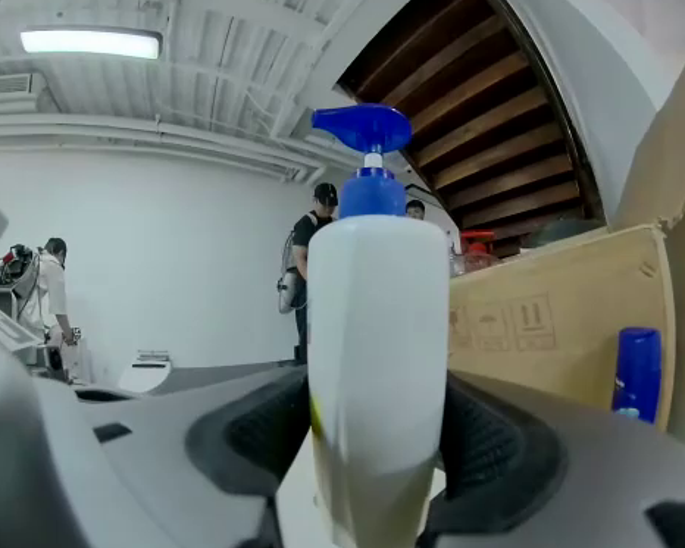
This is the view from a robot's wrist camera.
<question>Is the gap between the camera and the surface at [516, 160] smaller than 3m? Yes or no?</question>
<answer>yes</answer>
<question>Where in the image can you see a bottle? Answer "absent" if you can't see it.</question>
<answer>[377, 356]</answer>
